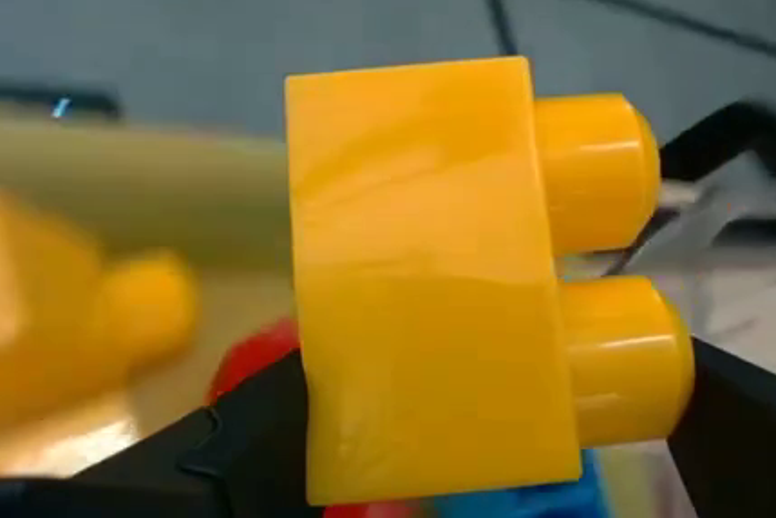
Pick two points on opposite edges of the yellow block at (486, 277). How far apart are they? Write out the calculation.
Real span: about 6.4 cm
Edges: (468, 63), (504, 487)
Apparent span = sqrt((504 - 468)^2 + (487 - 63)^2) = 426 px
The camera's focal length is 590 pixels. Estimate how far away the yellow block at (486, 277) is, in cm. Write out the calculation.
Distance = focal length * real span / apparent span = 590 * 6.4 / 426 = 8.9 cm
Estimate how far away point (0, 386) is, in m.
0.116
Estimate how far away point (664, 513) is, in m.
0.235
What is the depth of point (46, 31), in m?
1.089
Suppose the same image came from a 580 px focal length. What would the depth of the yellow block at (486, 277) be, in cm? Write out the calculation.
Distance = focal length * real span / apparent span = 580 * 6.4 / 426 = 8.7 cm
